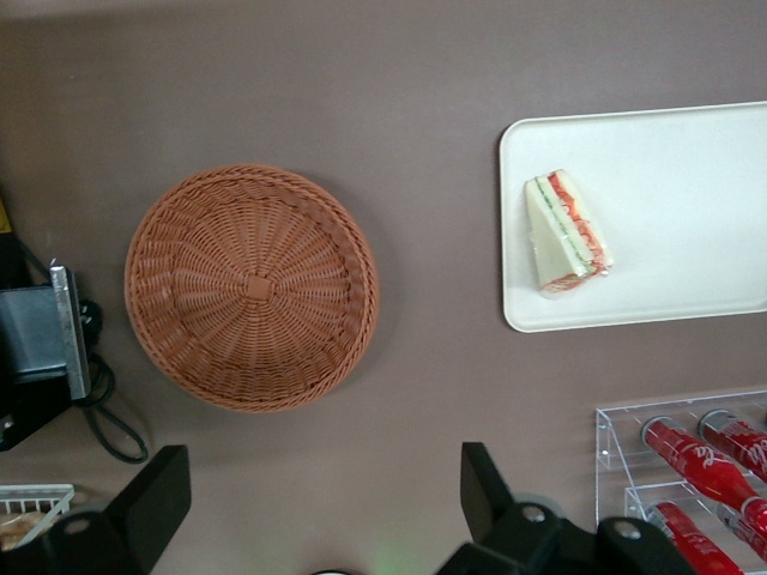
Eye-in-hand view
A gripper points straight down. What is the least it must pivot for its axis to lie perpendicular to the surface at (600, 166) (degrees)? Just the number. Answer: 0
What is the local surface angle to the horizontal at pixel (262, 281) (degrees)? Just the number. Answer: 2
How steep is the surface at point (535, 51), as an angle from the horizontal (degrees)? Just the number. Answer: 0
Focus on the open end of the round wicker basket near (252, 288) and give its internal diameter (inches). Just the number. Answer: 11
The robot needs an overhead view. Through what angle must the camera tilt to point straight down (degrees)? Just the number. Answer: 12
